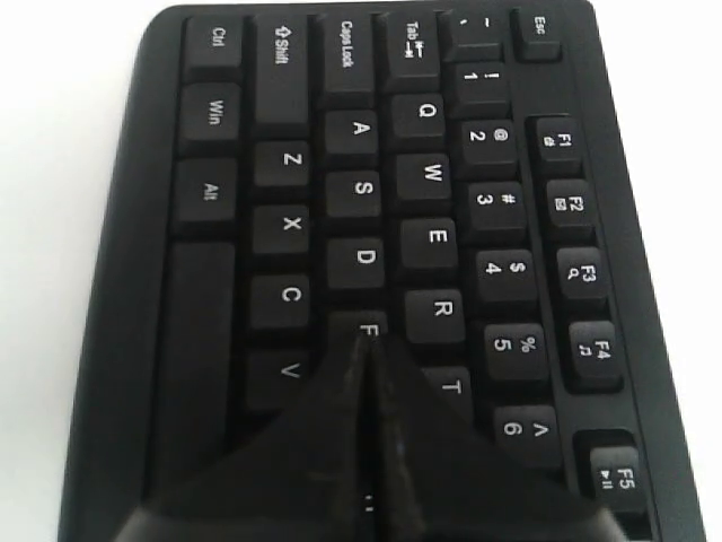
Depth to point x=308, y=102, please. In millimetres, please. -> Roughly 155 millimetres.
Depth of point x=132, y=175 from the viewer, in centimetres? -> Roughly 15.1 centimetres.
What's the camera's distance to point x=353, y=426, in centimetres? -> Roughly 8.0 centimetres.
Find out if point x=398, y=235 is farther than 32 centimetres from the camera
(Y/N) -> N.
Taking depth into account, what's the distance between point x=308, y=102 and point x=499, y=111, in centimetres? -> Roughly 5.3 centimetres.
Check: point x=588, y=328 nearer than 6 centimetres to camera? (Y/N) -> N.
